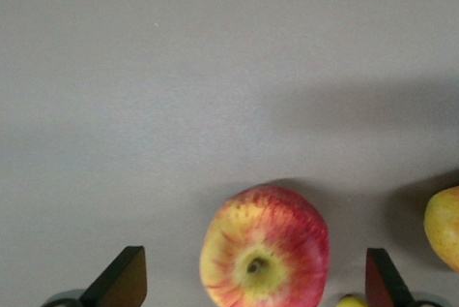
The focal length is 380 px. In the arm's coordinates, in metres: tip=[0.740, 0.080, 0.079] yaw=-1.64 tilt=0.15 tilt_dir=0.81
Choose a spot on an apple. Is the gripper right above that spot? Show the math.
Apple: at (265, 270)
Spot straight below the gripper: (264, 253)
Gap right in the image ≈ 0.000 m
Gap up in the image ≈ -0.010 m
Image right, in the arm's axes = (cos(yaw), sin(yaw)) = (cos(-1.64), sin(-1.64)) = (-0.069, -0.998)
Image up, in the arm's axes = (-sin(yaw), cos(yaw)) = (0.998, -0.069)
Move = gap right * image right + gap up * image up = 0.000 * (-0.069, -0.998) + (-0.010) * (0.998, -0.069) = (-0.010, 0.001) m
Target = tip + move = (0.740, 0.080) + (-0.010, 0.001) = (0.730, 0.081) m
Length of the move = sqrt((-0.010)^2 + 0.001^2) = 0.010 m
Lined up (within 0.02 m)? 0.010 < 0.02, so yes
